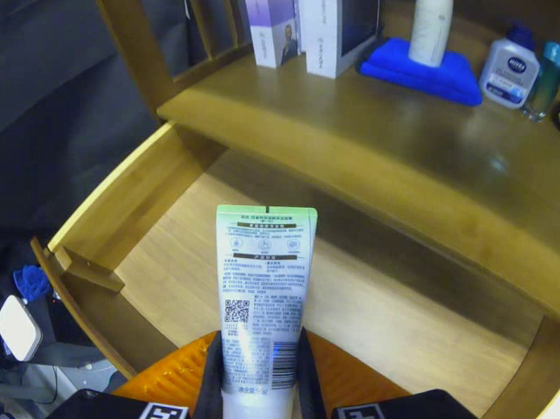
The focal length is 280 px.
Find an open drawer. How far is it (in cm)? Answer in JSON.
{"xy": [155, 248], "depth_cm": 31.3}
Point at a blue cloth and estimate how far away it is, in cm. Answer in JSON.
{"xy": [426, 78], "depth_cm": 22.1}
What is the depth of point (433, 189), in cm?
17.5
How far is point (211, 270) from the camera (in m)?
0.294
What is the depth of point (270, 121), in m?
0.230
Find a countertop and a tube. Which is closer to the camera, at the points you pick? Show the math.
Countertop: at (399, 151), depth ≈ 19.6 cm
Tube: at (263, 306), depth ≈ 11.6 cm
Depths: 11.6 < 19.6
Closer: tube
